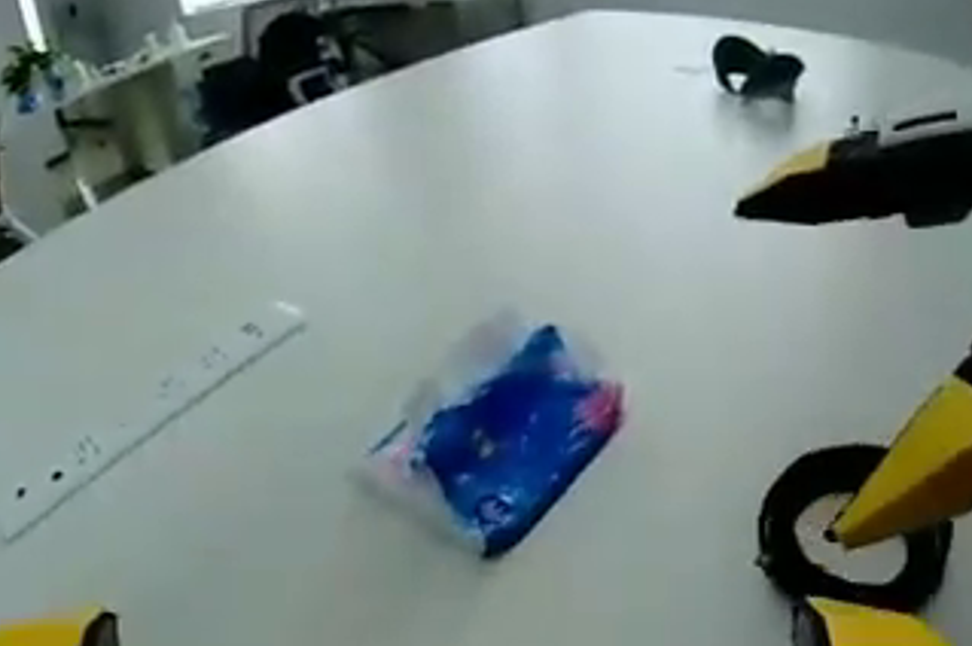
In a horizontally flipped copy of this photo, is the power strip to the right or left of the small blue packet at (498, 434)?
right

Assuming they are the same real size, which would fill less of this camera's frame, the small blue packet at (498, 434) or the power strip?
the power strip

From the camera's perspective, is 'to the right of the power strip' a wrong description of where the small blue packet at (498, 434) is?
no

